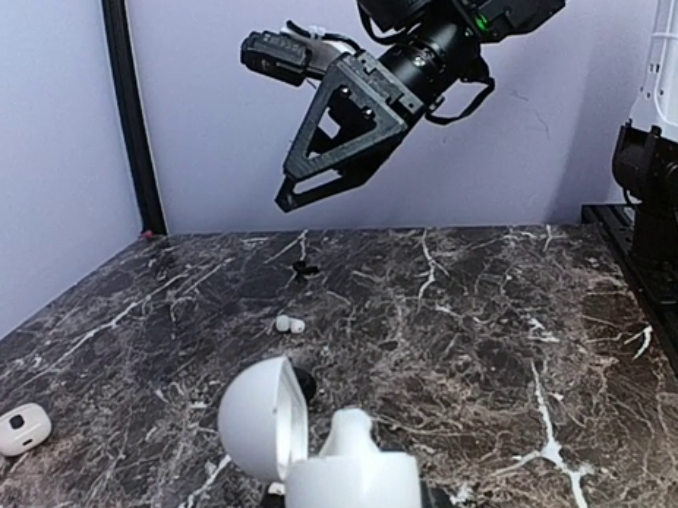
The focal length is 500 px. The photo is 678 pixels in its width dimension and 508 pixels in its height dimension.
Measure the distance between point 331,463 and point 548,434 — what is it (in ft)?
0.928

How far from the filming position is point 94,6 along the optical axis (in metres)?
0.699

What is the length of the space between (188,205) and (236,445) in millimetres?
829

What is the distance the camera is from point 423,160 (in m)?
0.734

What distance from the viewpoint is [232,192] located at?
2.726 feet

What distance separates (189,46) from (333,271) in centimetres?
45.4

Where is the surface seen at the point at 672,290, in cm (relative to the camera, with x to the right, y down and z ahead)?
(32.8, 3.7, 41.9)

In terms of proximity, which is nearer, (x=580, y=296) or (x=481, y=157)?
(x=580, y=296)

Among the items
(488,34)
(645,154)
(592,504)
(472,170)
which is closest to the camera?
(592,504)

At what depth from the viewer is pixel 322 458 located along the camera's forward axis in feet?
0.249

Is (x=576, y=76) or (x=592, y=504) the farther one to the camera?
(x=576, y=76)

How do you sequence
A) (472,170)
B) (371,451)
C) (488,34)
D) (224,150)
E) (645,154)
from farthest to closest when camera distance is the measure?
1. (224,150)
2. (472,170)
3. (645,154)
4. (488,34)
5. (371,451)

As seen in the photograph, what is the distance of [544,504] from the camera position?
9.90 inches

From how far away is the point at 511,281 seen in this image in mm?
510

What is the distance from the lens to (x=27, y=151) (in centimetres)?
59.5

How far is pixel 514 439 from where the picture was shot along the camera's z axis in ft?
1.003

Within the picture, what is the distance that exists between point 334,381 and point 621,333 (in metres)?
0.253

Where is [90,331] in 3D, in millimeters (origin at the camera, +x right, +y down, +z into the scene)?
(-280, 88, 515)

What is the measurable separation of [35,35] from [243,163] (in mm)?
392

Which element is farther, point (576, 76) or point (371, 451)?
point (576, 76)

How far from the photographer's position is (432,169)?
2.414ft

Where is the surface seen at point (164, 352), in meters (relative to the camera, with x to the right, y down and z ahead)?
(-0.168, 0.095, 0.460)

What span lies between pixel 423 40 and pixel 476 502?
1.077 ft
